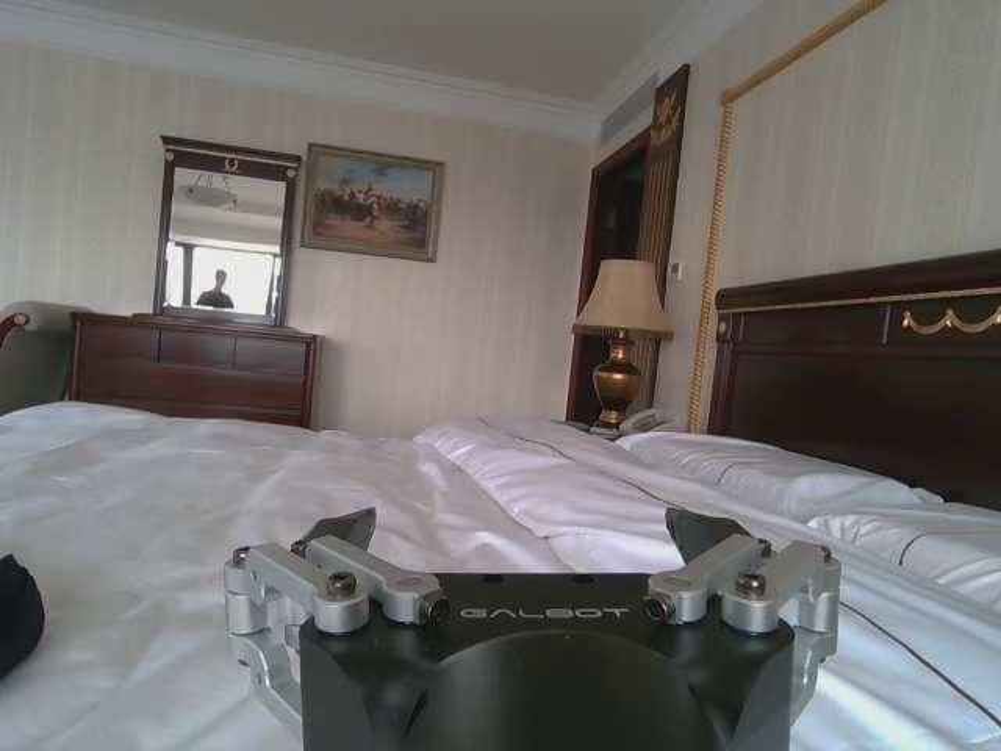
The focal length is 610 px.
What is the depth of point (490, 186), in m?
3.797
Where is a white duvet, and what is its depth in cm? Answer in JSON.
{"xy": [127, 507], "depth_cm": 83.3}
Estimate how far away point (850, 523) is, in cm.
100.7
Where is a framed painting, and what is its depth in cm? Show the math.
Pixel: (373, 204)
Edges: (306, 195), (438, 210)
Size in the image = √((438 - 306)² + (210 - 195)²) = 133 px
Actual size ≈ 77.7 cm
Distance from the camera = focal length × actual size / size in the image = 610 × 77.7 / 133 = 356.4 cm
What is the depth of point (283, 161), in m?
3.458
